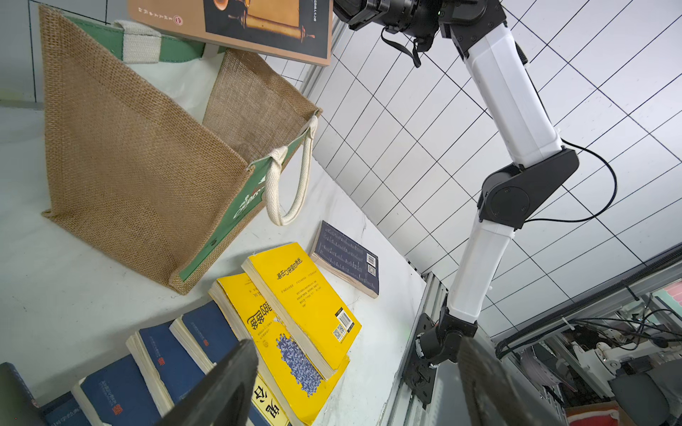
Q1. Please report the distance between the lens and the spot at (x=406, y=316). I need it in m.
A1. 0.598 m.

Q2. Need the closer of the spot at (x=360, y=195) and the held book at (x=240, y=25) to the camera.
A2. The held book at (x=240, y=25).

Q3. Tell me: the spot at (x=361, y=256) or the spot at (x=393, y=148), which is nearer the camera?
A3. The spot at (x=361, y=256).

